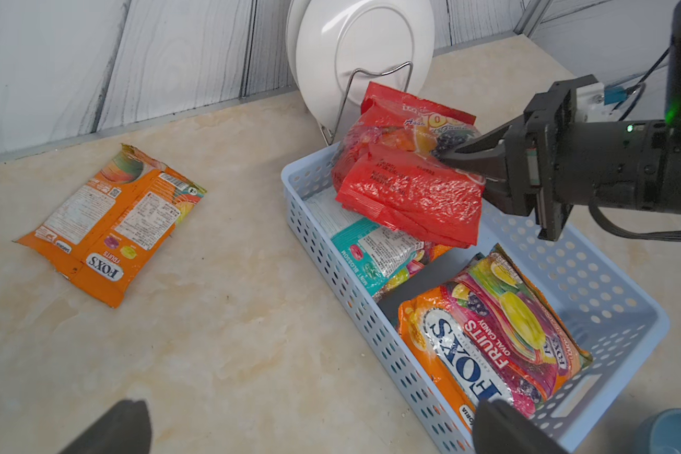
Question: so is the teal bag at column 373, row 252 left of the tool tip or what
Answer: No

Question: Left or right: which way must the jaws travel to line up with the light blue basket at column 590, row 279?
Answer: Right

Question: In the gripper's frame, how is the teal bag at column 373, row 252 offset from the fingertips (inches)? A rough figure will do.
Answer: Right by 3 inches; down by 5 inches; forward by 10 inches

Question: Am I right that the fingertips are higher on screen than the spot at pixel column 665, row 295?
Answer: No

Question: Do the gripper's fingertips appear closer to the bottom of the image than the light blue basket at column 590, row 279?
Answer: Yes

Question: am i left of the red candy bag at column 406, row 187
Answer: Yes

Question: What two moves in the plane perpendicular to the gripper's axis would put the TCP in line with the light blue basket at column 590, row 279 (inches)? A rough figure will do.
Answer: Right by 12 inches; down by 6 inches

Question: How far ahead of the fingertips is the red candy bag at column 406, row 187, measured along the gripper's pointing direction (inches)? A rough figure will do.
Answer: Approximately 8 inches

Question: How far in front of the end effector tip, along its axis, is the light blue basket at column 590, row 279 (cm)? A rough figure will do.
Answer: Approximately 25 centimeters

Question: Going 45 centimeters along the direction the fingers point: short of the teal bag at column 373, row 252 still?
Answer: No

